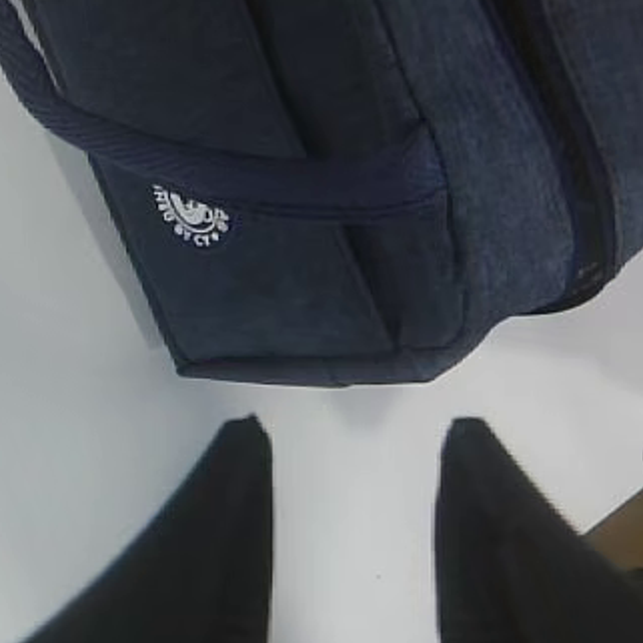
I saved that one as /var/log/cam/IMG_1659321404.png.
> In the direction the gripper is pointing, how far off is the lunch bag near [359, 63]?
133 millimeters
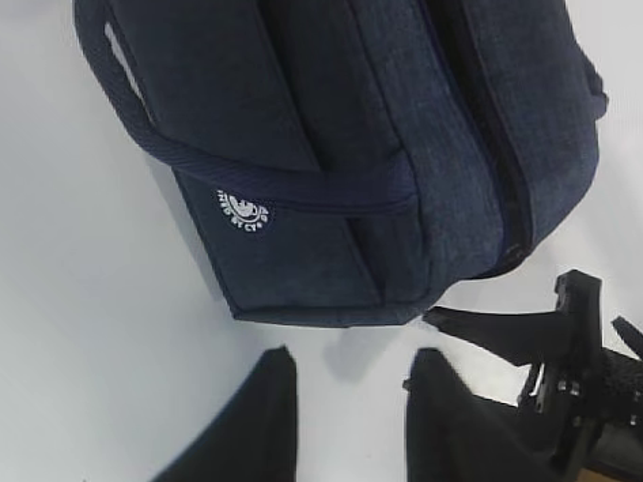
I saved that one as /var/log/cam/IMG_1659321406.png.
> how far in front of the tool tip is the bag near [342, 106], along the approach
136 millimeters
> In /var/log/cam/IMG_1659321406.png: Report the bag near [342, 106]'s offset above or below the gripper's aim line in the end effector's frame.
28 millimeters up
